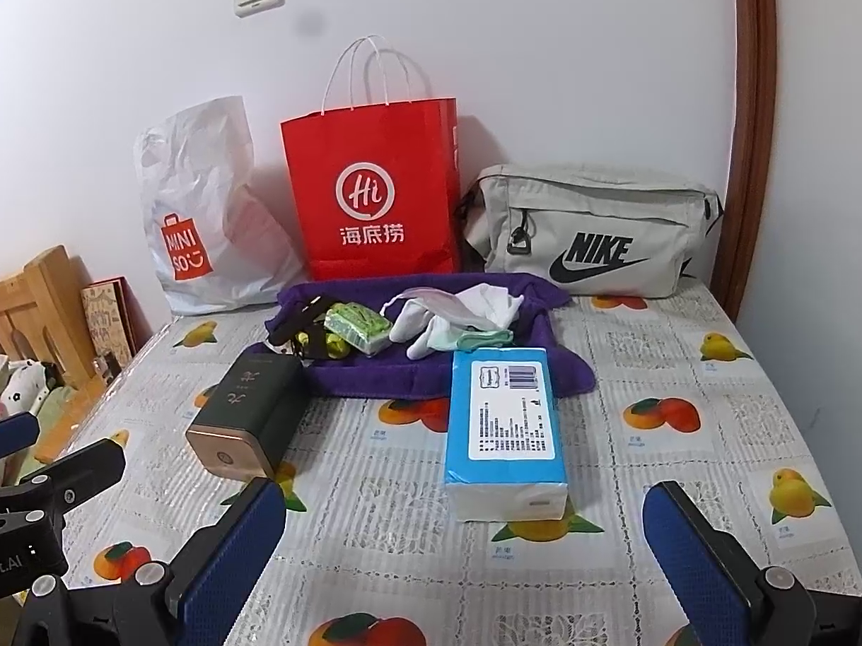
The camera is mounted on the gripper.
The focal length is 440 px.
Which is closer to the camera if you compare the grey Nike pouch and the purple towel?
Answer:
For the grey Nike pouch versus the purple towel, closer to the camera is the purple towel.
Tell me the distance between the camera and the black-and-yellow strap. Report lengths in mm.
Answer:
The black-and-yellow strap has a depth from the camera of 507 mm.
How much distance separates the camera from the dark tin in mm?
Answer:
The z-distance from the camera to the dark tin is 343 mm.
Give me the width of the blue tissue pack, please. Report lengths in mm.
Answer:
To grasp the blue tissue pack, the gripper must open about 87 mm.
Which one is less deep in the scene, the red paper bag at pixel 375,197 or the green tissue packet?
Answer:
Of the two, the red paper bag at pixel 375,197 and the green tissue packet, the one nearest the camera is the green tissue packet.
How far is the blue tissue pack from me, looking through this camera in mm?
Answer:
From the lens, the blue tissue pack is about 332 mm away.
